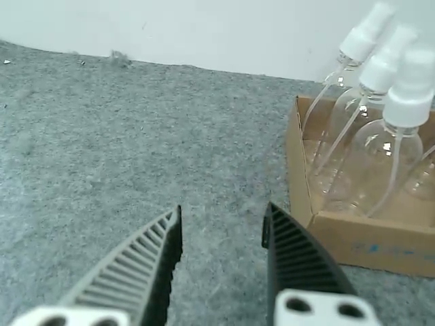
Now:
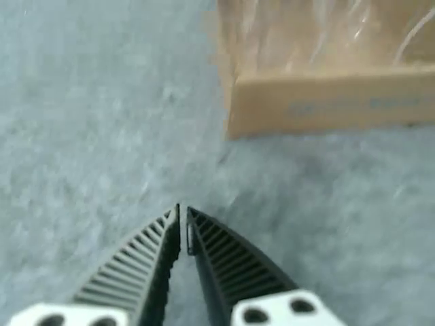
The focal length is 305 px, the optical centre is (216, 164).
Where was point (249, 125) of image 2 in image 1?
hidden
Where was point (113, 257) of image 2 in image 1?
on the gripper
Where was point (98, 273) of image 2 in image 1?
on the gripper
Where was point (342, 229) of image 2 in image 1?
out of view
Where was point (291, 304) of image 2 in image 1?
on the gripper
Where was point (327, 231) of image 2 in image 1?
out of view
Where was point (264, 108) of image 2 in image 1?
[329, 239]
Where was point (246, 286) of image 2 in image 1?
on the gripper
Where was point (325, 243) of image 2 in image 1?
out of view
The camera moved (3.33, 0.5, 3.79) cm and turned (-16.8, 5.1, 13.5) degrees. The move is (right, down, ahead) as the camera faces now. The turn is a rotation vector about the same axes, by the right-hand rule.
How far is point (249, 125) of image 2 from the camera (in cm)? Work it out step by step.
Match in image 1: hidden, so can't triangulate
Depth ~ 20.4 cm
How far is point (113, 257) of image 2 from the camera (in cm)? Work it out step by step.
Match in image 1: it moves with the camera, so can't triangulate
Depth ~ 9.6 cm
